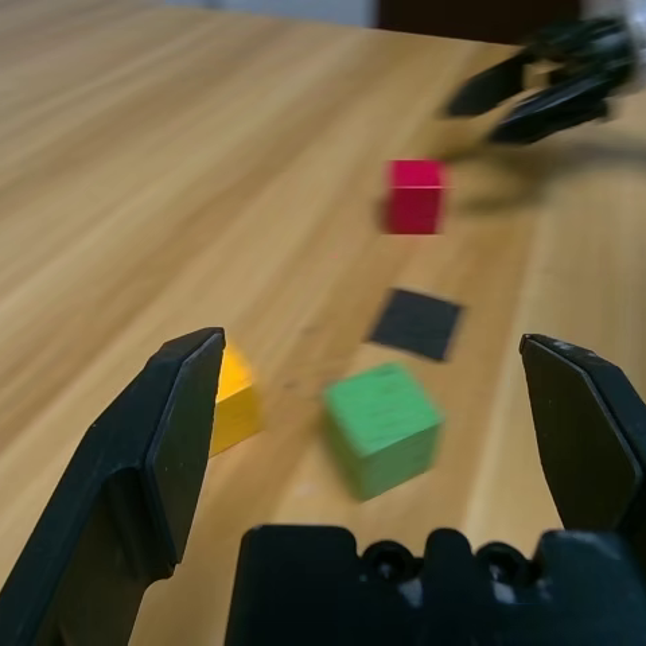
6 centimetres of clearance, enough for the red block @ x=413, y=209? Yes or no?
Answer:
yes
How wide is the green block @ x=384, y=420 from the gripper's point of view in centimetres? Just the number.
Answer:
4.8
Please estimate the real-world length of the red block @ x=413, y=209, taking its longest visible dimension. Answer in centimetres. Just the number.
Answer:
5.1
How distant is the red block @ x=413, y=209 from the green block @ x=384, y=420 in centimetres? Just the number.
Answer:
19.6
